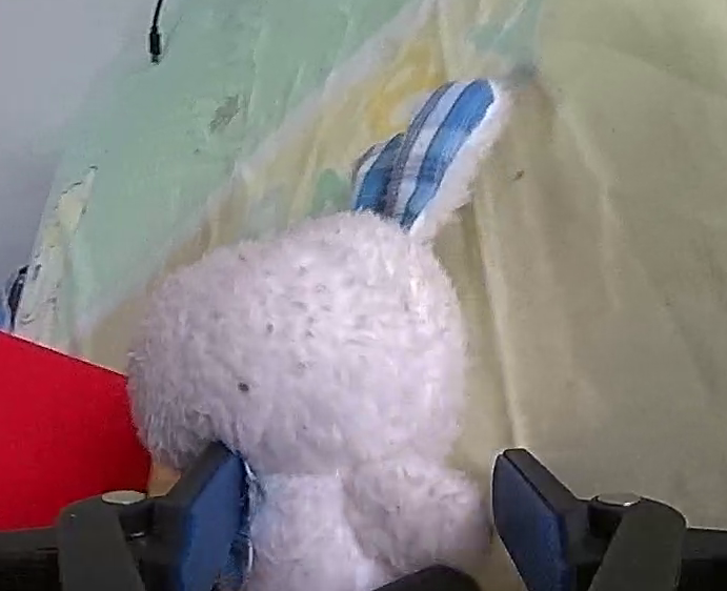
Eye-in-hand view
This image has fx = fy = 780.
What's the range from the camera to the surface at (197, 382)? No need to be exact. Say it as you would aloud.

fourteen centimetres

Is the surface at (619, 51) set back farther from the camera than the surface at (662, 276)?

yes

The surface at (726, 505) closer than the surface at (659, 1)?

yes

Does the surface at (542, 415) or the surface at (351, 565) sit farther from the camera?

the surface at (542, 415)

